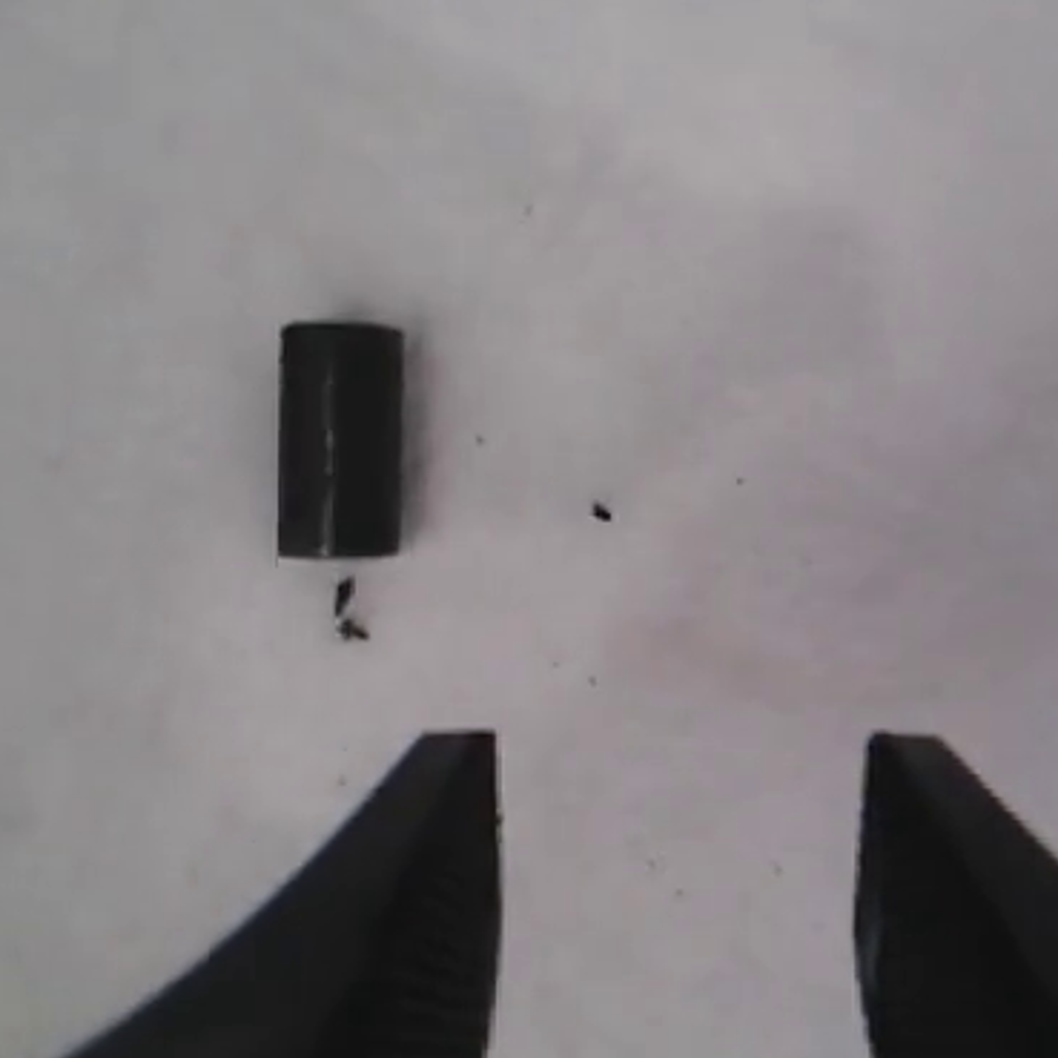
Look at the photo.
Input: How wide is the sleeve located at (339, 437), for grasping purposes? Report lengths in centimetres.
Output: 2.0 centimetres
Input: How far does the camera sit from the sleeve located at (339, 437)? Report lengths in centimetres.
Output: 22.6 centimetres
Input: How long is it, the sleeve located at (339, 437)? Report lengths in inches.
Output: 1.5 inches
